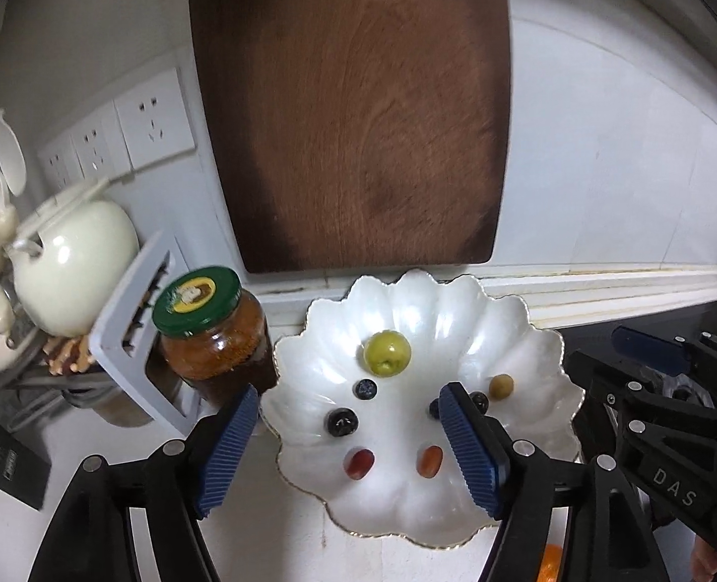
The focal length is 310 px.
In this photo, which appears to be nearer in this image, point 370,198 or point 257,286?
point 370,198

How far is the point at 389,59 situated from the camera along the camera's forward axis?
7.65 inches

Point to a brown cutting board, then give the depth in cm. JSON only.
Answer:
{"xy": [352, 115], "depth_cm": 22.6}

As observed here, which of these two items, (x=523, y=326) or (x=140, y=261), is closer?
(x=140, y=261)

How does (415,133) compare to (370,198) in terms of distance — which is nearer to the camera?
(415,133)

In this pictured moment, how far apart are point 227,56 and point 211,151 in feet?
0.341

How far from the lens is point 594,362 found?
113 millimetres

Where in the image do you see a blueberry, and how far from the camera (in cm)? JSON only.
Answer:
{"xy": [366, 389], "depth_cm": 29.2}

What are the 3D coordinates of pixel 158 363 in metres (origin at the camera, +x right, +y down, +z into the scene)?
(-0.186, 0.066, 0.240)

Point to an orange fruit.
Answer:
[547, 568]

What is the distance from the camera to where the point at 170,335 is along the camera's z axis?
204 mm

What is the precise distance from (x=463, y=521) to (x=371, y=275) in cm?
27.3

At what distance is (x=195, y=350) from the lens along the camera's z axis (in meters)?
0.216

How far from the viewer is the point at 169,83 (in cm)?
20.5

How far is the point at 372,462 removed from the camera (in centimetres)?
23.6

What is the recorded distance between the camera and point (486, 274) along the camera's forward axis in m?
0.374

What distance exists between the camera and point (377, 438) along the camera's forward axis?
26.5cm

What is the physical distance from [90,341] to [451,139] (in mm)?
330

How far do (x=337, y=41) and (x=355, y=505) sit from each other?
35.6 cm

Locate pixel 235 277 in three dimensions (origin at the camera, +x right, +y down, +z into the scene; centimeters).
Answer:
(-10.2, -1.2, 24.3)

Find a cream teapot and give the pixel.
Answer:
(75, 266)

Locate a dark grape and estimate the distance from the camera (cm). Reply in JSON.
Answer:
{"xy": [342, 422], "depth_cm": 25.8}

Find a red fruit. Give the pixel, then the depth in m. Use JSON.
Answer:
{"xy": [361, 463], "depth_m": 0.231}
